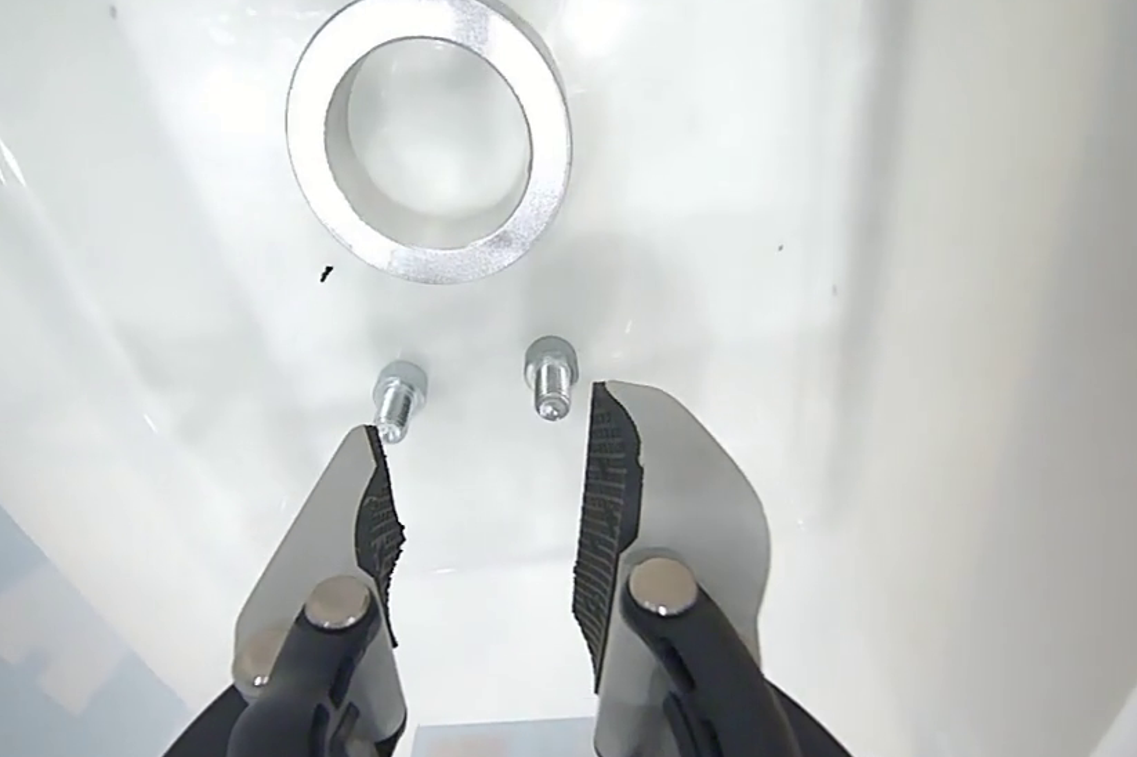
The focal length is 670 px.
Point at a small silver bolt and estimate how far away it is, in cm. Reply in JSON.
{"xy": [553, 368], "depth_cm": 15.0}
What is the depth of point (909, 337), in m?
0.152
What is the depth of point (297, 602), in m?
0.091
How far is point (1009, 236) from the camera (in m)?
0.137
